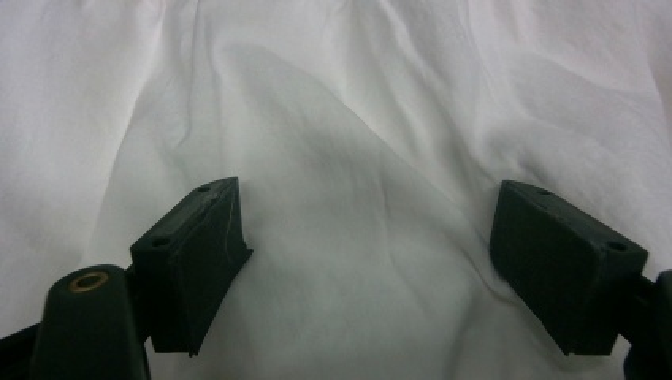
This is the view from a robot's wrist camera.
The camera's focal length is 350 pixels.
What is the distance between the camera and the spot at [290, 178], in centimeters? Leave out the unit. 13.0
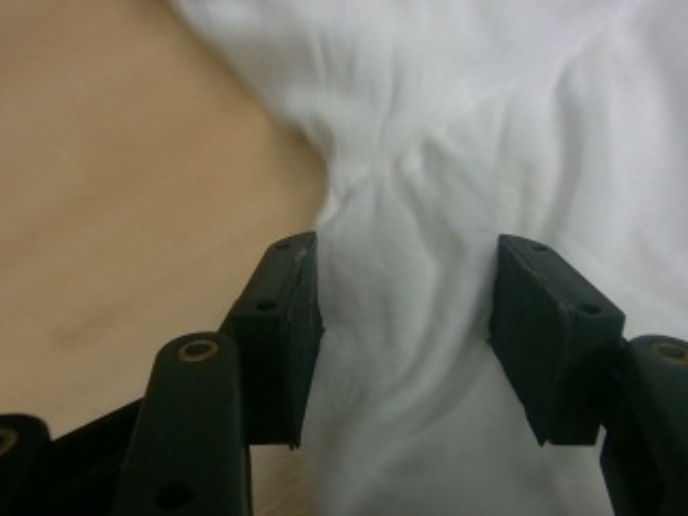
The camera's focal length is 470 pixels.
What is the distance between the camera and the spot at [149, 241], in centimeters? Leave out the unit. 15.1
